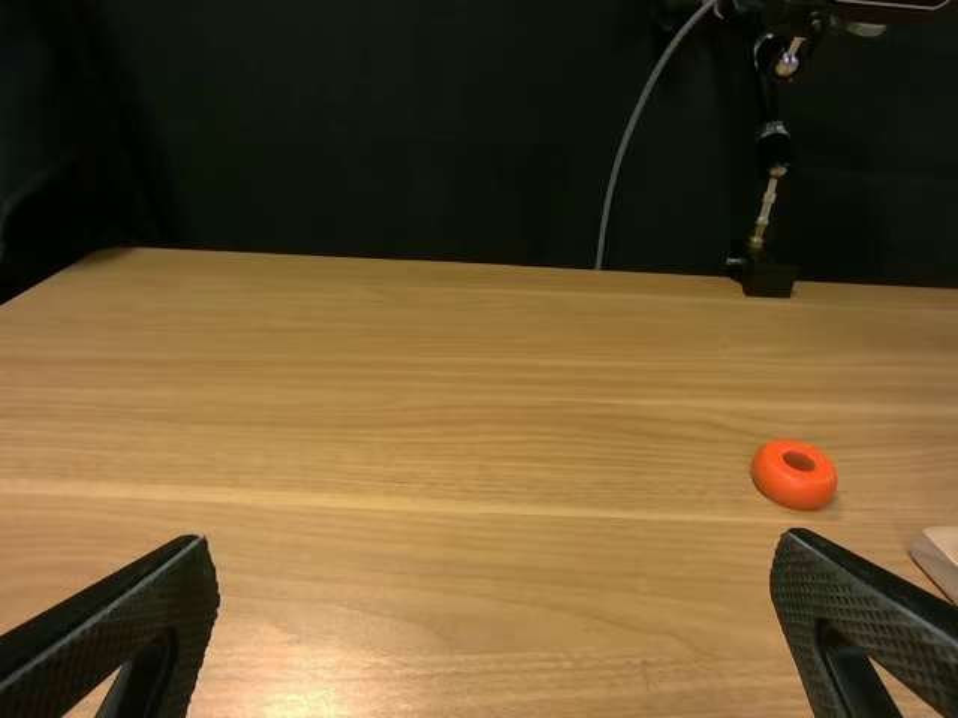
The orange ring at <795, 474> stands 0.02 metres high.
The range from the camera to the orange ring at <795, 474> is 0.31 metres.
